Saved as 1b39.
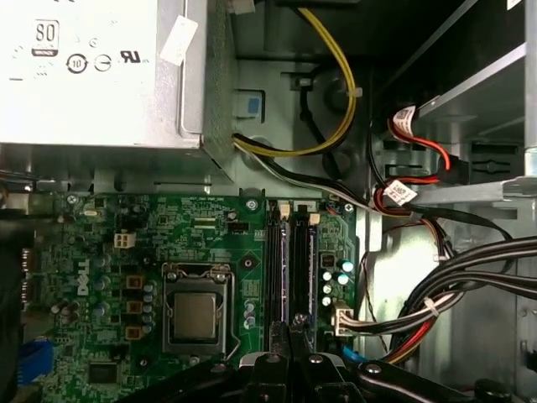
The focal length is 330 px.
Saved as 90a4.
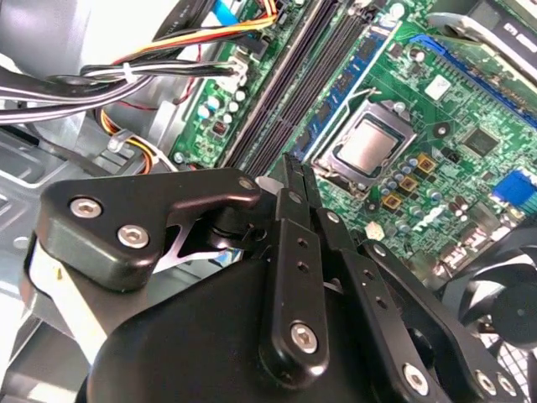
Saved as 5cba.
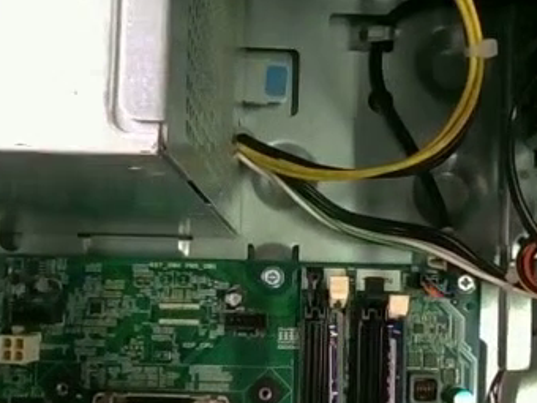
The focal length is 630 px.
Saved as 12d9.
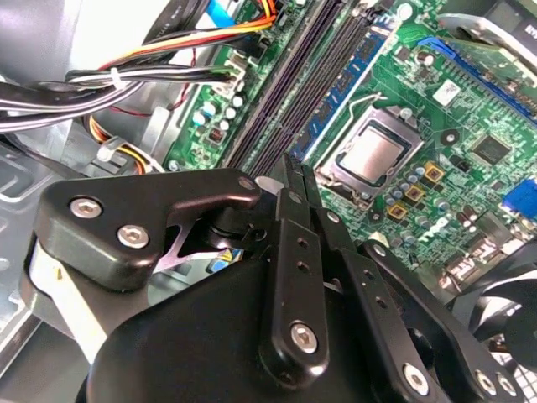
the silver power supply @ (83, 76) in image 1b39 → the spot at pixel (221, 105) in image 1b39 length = 6 centimeters
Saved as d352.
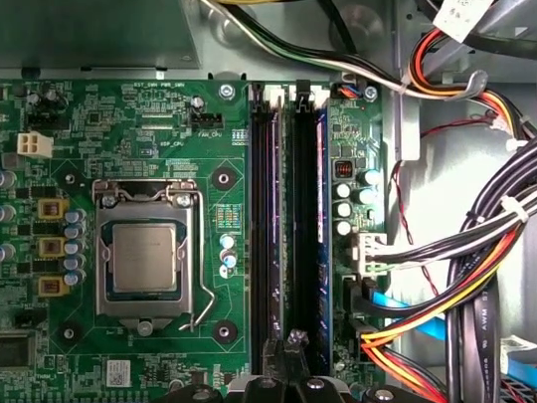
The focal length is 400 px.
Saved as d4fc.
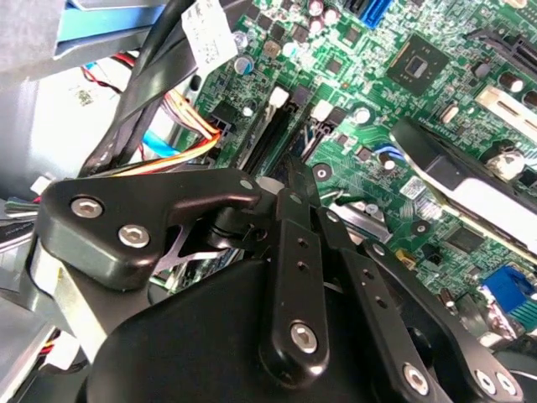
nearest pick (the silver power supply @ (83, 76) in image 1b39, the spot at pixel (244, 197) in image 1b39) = the silver power supply @ (83, 76) in image 1b39
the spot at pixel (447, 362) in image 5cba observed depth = 23 centimeters
